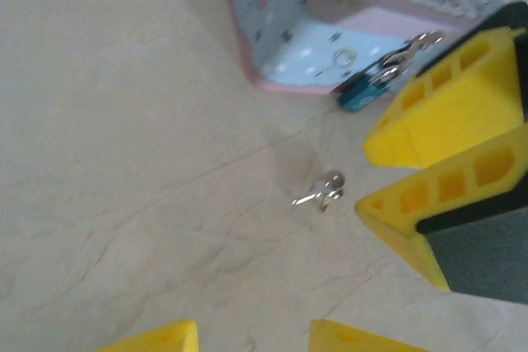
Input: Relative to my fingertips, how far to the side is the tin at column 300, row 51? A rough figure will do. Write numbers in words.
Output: right by one inch
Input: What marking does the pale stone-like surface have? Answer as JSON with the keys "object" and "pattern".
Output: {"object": "pale stone-like surface", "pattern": "marble-like veins"}
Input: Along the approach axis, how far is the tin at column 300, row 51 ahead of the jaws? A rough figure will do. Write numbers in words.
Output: five inches
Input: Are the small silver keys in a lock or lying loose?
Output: Lying loose on the surface
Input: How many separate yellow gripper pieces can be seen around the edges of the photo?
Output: There are four yellow gripper pieces in view.
